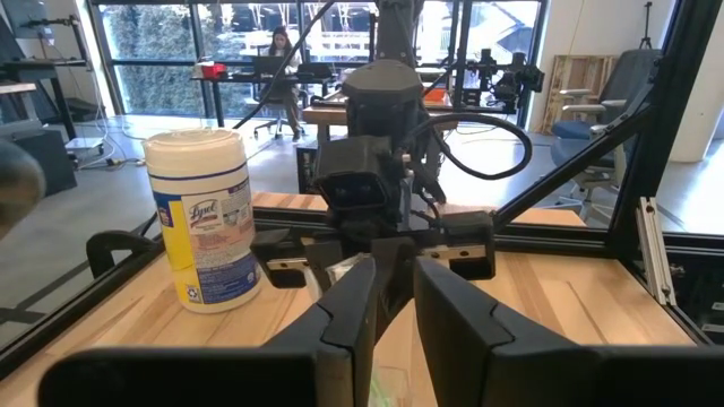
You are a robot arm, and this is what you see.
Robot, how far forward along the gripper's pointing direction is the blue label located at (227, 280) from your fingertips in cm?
29.4

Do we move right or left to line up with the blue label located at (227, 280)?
left

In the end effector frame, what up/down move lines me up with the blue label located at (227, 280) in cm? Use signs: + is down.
18.3

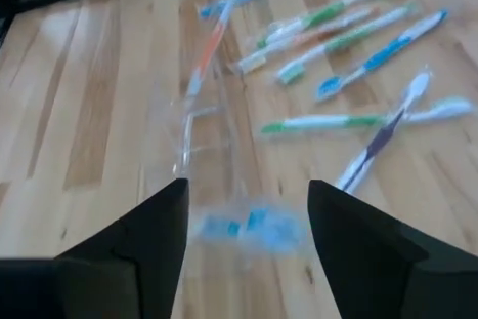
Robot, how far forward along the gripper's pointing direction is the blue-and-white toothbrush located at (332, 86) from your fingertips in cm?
23.6

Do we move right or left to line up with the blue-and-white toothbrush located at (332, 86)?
right

